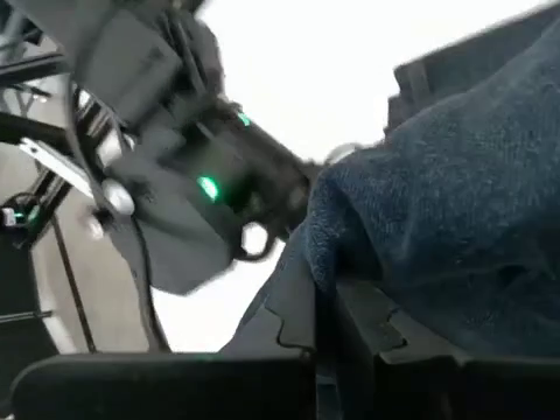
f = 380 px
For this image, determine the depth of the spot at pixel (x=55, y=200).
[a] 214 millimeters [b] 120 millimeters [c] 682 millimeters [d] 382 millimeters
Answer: c
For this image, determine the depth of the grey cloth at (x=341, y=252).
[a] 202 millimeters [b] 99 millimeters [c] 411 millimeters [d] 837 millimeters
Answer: b
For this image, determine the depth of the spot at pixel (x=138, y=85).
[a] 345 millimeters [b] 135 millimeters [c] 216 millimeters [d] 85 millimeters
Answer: c
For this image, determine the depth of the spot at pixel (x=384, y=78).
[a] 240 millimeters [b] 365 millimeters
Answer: b
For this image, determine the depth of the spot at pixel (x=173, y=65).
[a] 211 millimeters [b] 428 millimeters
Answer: a
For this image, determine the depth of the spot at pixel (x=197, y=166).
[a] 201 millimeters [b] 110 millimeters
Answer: a
